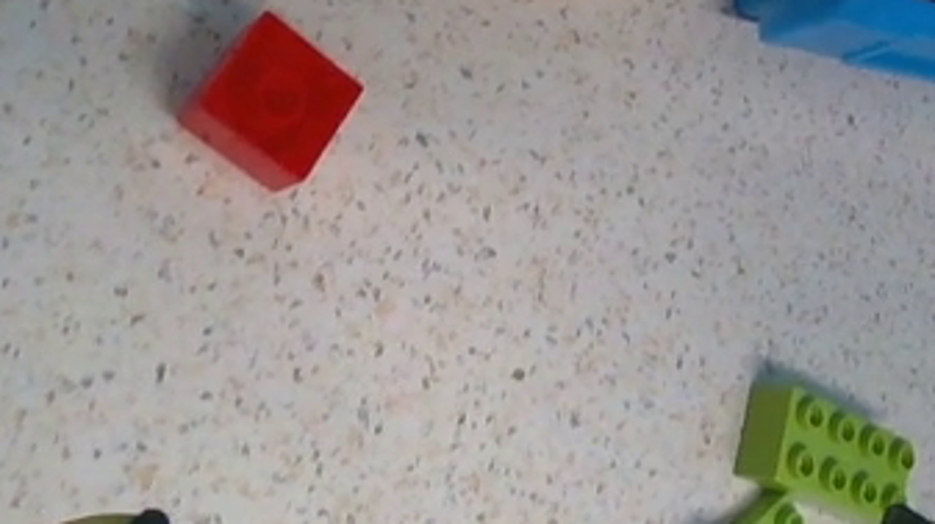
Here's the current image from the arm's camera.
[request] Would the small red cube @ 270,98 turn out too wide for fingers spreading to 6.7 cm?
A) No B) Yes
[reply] A)
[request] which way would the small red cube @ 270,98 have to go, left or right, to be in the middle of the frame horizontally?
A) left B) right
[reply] B)
